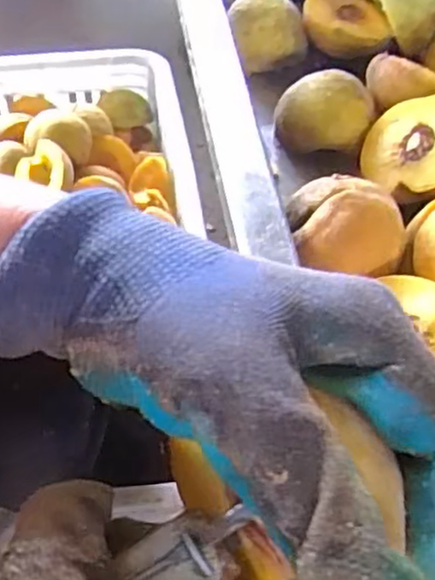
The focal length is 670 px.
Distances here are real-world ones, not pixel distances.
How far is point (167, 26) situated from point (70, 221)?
4.647ft

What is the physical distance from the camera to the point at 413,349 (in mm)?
168

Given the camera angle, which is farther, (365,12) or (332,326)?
(365,12)

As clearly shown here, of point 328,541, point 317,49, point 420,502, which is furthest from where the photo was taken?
point 317,49

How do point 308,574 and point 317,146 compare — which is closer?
point 308,574

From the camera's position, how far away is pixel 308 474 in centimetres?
14.3

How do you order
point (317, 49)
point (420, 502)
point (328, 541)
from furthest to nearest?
point (317, 49) > point (420, 502) > point (328, 541)

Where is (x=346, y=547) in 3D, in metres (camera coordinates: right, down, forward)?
(0.026, 0.052, 0.137)

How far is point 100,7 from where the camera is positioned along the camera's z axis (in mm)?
1573

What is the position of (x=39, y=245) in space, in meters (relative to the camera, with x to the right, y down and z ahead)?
(-0.048, -0.012, 0.180)

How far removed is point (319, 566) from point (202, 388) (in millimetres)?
44

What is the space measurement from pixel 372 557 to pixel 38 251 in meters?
0.111

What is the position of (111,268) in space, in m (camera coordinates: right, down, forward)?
(-0.028, -0.006, 0.175)

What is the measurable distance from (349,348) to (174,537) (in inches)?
2.57

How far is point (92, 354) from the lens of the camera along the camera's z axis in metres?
0.181

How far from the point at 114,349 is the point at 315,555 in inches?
2.72

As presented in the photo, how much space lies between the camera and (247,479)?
14.9cm

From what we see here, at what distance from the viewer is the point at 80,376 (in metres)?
0.190

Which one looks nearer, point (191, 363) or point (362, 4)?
point (191, 363)

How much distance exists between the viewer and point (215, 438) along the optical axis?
15.2 centimetres

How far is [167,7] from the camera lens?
145.3 centimetres

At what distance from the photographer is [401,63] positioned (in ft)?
1.420
